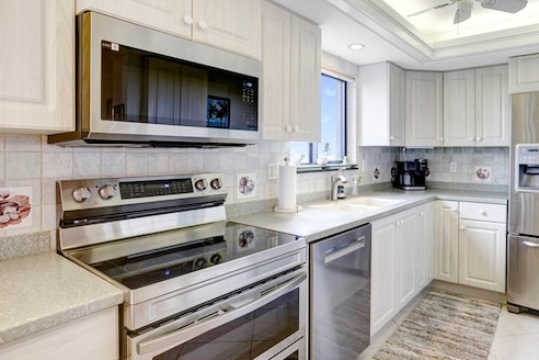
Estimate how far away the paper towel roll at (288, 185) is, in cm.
219.9
